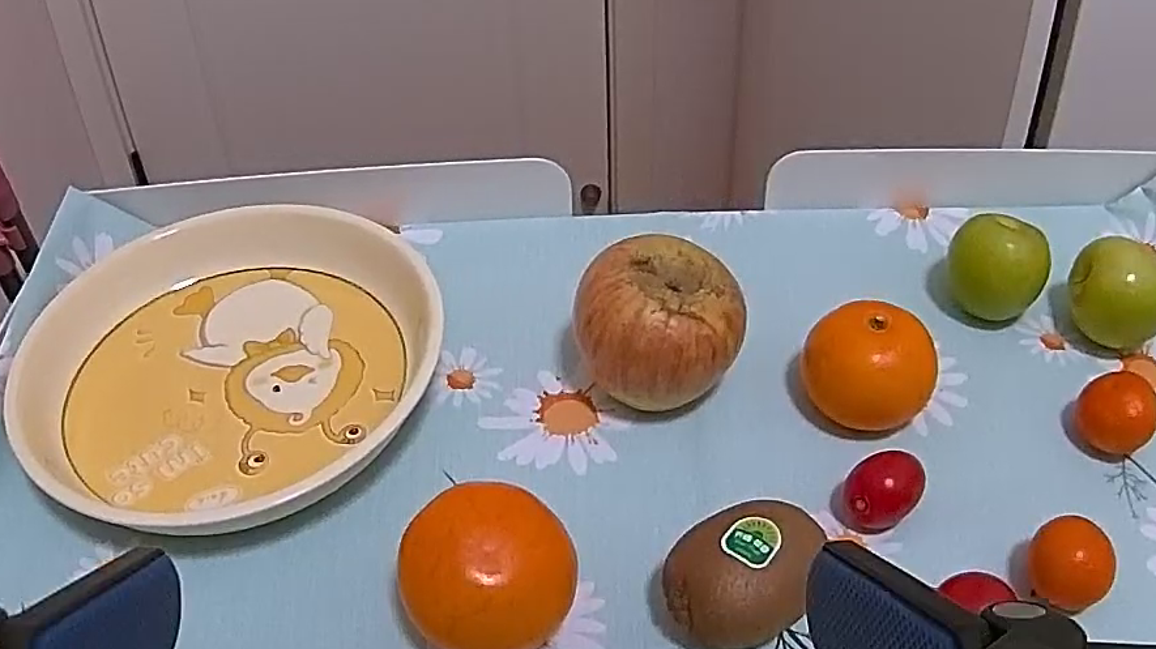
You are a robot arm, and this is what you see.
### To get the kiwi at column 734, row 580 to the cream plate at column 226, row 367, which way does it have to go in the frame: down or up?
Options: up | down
up

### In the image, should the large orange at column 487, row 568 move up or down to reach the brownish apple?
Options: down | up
up

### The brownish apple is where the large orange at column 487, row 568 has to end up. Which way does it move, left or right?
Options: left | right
right

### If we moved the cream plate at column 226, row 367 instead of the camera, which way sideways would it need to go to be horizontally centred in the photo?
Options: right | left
right

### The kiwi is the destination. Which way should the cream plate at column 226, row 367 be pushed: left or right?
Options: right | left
right

